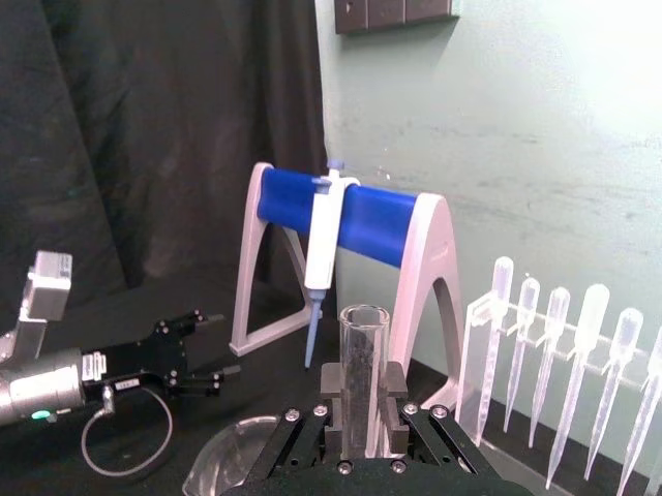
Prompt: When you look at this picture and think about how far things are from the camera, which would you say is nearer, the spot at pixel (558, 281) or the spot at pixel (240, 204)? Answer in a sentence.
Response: I'd say the spot at pixel (558, 281).

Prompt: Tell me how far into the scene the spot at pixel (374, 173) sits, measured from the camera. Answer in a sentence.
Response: The depth is 92.4 centimetres.

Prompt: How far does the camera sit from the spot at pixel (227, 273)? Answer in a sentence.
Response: I'd say 88.5 centimetres.

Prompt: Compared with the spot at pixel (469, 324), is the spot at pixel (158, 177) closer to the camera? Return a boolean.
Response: False

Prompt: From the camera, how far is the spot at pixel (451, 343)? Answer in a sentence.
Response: It's about 47.2 centimetres away.

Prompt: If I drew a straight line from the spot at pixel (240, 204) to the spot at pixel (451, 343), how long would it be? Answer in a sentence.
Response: That's roughly 60.2 centimetres.

